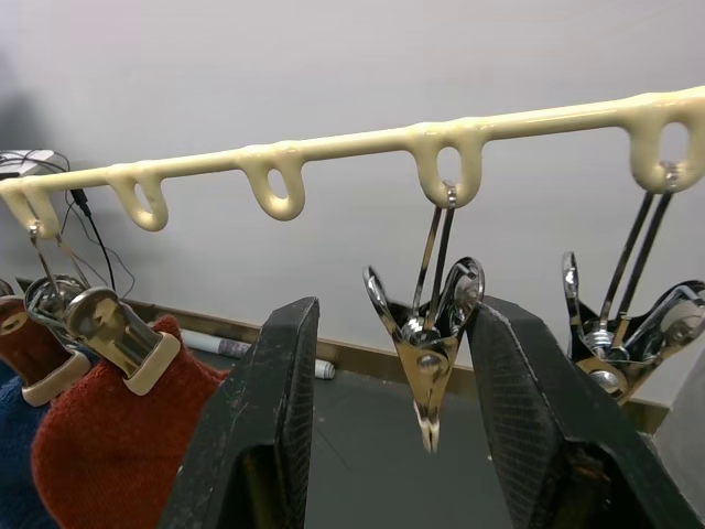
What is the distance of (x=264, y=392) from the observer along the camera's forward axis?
0.219ft

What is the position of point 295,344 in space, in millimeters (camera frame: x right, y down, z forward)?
(-10, 15, 77)

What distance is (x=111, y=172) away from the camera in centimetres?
13.2

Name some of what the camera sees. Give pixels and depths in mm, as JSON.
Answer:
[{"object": "empty clip", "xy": [426, 342], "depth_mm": 116}]

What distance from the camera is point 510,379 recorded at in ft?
0.251

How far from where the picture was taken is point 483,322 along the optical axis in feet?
0.303

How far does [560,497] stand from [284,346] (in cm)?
4.9

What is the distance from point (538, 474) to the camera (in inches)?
2.58

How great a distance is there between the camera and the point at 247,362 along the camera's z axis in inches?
2.95

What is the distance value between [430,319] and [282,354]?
5.2 centimetres

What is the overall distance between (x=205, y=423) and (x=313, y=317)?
0.118 feet

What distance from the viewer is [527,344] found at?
2.95 inches

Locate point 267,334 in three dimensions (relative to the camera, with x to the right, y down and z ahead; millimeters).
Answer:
(-16, 14, 81)

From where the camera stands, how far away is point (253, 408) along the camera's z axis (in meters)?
0.064
